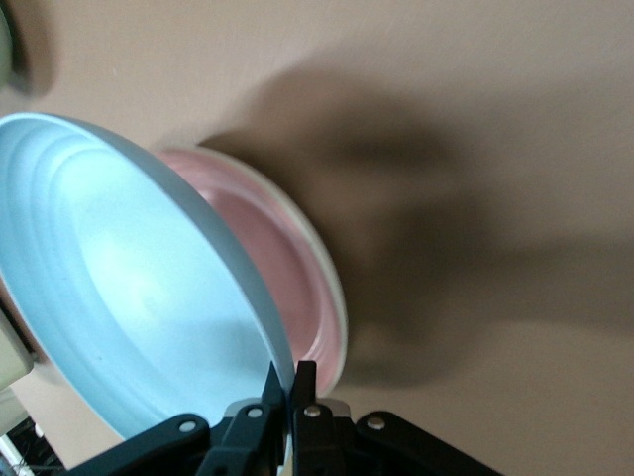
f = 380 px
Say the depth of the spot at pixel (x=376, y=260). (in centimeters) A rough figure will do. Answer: It's 22cm away.
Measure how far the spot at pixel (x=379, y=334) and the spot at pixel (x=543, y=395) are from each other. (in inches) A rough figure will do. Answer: Close to 4in.
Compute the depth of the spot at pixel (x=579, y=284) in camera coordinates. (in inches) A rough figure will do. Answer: Estimated at 7in.
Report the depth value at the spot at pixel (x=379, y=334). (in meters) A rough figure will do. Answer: It's roughly 0.24m from the lens.
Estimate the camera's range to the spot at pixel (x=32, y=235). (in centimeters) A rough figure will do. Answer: Estimated at 20cm.
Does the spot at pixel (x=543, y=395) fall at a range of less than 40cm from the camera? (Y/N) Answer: Y.
